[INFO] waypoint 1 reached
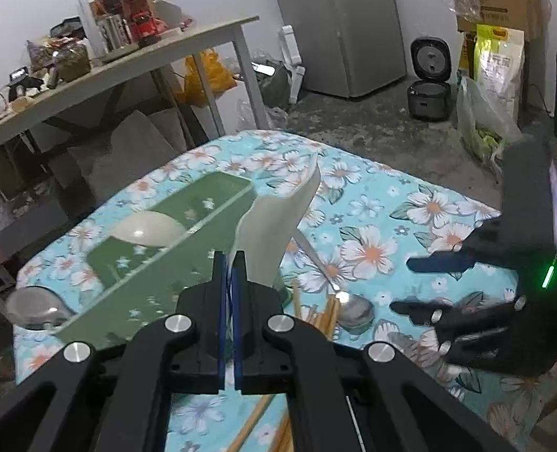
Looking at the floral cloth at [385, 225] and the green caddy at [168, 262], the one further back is the floral cloth.
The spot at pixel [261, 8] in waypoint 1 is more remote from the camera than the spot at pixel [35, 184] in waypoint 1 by ninety-two centimetres.
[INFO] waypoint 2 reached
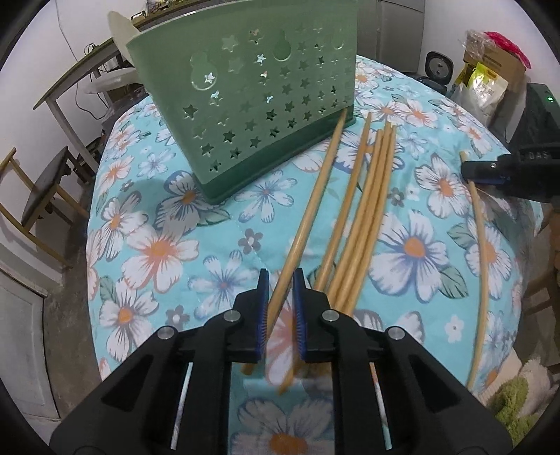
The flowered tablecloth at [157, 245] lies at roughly fifteen centimetres from the camera.
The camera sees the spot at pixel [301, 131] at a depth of eighteen centimetres.
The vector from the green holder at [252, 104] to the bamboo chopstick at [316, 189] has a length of eight centimetres.
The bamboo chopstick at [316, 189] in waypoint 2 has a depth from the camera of sixteen centimetres.
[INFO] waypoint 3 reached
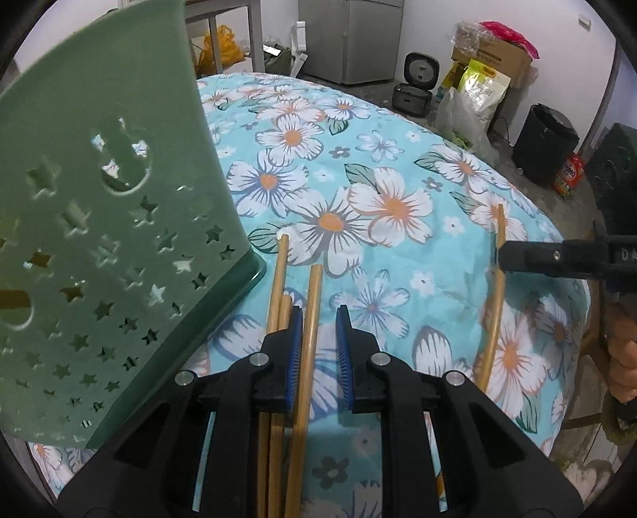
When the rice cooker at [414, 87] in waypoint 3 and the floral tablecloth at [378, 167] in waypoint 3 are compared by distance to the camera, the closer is the floral tablecloth.
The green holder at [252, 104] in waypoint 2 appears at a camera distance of fourteen centimetres.
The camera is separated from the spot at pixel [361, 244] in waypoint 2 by thirteen centimetres.
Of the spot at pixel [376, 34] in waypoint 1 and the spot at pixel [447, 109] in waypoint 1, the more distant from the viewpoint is the spot at pixel [376, 34] in waypoint 1.
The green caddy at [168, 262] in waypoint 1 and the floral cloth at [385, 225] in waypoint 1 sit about twenty-six centimetres from each other.
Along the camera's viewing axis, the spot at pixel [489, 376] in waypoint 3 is ten centimetres out.
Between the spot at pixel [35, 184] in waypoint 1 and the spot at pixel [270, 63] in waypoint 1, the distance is one hundred fifty centimetres.
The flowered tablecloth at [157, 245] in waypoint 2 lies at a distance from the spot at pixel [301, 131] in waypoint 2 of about sixteen centimetres.
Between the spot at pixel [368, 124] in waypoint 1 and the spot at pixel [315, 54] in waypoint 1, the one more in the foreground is the spot at pixel [368, 124] in waypoint 1.
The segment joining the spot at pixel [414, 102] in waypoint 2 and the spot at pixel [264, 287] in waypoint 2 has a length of thirty-one centimetres.
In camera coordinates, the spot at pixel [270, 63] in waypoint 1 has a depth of one hundred eighty-one centimetres.
